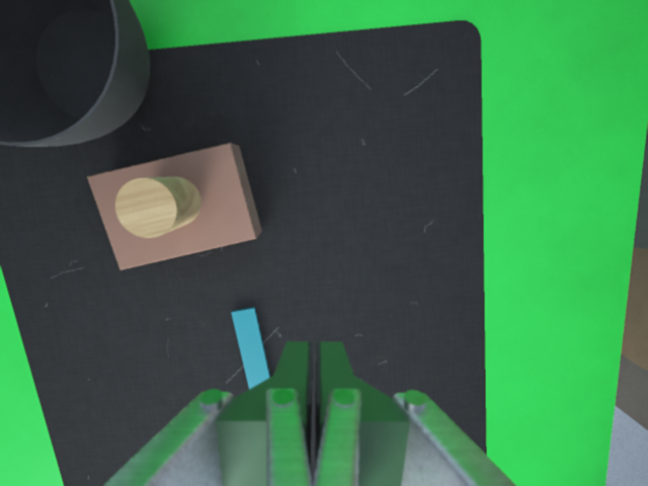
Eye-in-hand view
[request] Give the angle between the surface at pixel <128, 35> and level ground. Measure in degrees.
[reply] 88
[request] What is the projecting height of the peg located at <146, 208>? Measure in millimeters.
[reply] 37
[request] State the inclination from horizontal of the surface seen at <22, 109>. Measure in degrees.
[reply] 69
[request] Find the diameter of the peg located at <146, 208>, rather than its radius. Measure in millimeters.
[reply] 26
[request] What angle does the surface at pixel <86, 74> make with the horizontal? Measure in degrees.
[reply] 0
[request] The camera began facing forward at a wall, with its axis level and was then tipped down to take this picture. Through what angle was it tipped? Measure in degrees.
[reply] 79
